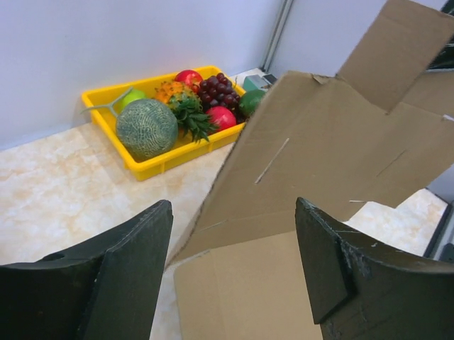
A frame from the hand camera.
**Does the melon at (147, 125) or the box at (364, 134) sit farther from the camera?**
the melon

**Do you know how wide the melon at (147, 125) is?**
11.1 centimeters

